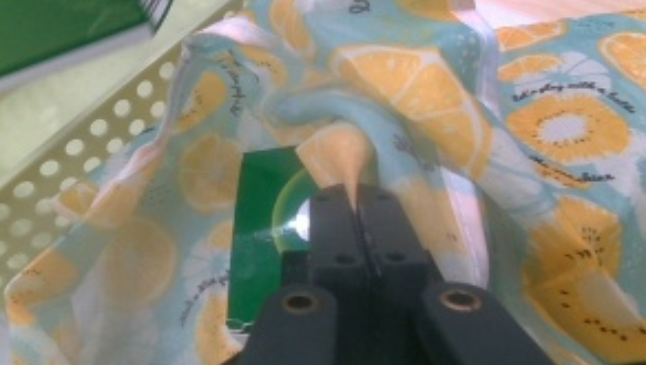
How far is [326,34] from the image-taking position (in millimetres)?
162

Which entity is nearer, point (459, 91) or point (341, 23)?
point (459, 91)

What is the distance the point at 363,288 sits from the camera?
7.8 centimetres

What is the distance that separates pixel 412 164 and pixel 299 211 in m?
0.050

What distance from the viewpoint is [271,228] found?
0.160m

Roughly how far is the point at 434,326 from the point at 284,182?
4.29 inches

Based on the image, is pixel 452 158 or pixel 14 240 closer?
pixel 452 158

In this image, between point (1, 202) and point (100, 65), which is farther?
point (100, 65)

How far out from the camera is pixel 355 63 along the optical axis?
0.152 m

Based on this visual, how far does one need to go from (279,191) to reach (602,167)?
0.131 meters

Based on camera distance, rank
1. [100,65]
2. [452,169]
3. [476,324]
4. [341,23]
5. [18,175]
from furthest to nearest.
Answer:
[100,65], [18,175], [341,23], [452,169], [476,324]

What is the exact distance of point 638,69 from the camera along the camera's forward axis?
0.747 ft

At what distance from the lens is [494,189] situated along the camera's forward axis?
0.123m

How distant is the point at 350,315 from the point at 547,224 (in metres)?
0.072

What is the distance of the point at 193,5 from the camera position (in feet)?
1.296

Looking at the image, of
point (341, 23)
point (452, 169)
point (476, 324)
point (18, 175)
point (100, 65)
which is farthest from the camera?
point (100, 65)

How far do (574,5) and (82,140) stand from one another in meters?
0.326

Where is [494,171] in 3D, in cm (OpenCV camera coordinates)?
(4.3, -0.3, 12.2)

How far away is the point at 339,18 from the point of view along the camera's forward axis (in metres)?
0.162

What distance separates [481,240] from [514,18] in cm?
28.2

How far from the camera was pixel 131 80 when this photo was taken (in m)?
0.231

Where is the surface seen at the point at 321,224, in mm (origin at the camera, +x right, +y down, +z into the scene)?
(0, 8, 92)

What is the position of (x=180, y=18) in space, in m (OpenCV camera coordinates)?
(-0.116, -0.133, 0.390)
